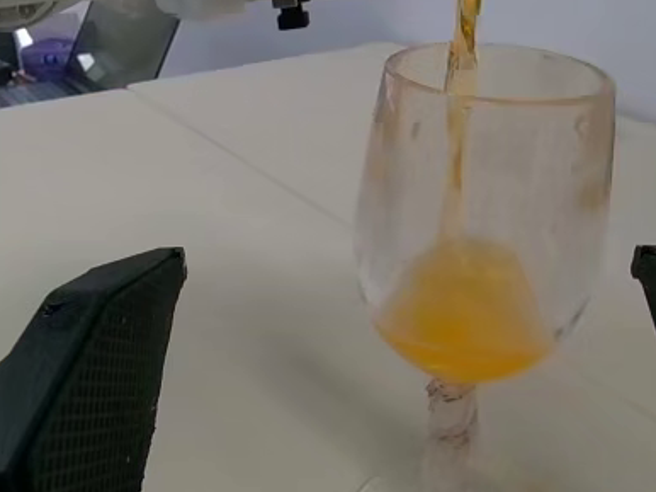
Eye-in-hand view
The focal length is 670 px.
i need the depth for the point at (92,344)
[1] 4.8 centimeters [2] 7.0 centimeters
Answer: [2]
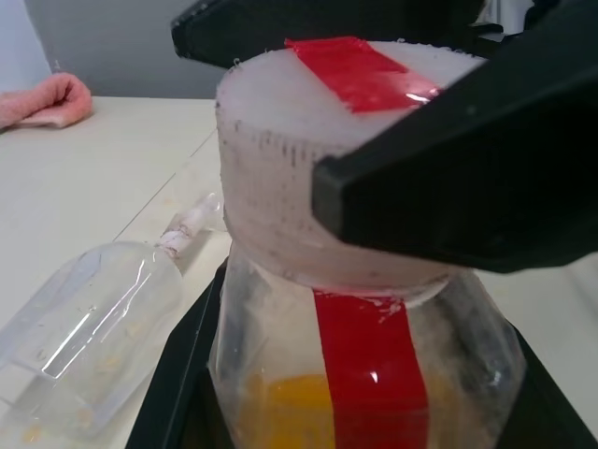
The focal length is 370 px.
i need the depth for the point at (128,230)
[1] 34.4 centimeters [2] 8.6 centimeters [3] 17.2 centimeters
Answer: [1]
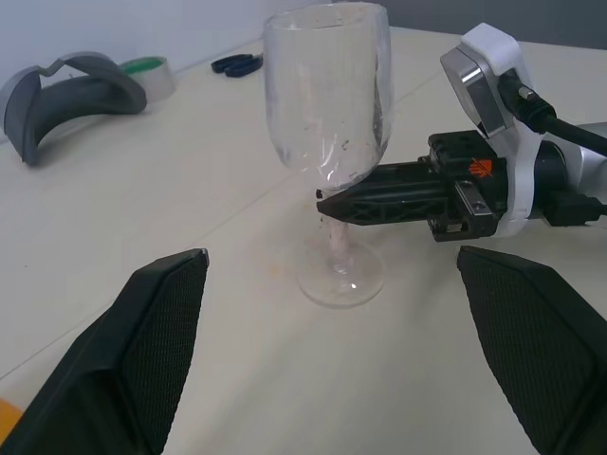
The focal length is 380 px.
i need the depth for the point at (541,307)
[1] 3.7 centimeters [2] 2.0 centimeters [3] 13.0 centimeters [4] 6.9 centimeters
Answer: [4]
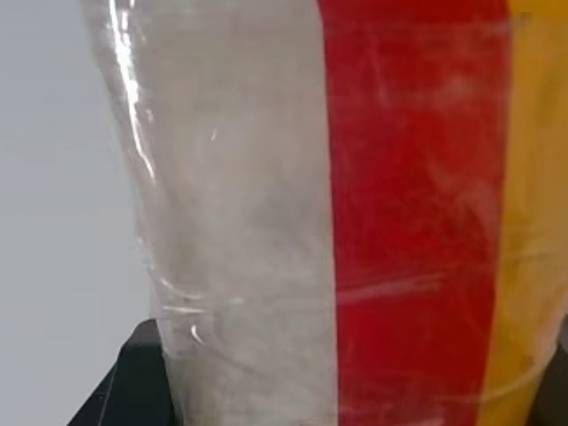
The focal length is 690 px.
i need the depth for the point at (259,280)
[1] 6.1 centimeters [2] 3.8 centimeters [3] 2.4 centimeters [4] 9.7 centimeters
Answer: [1]
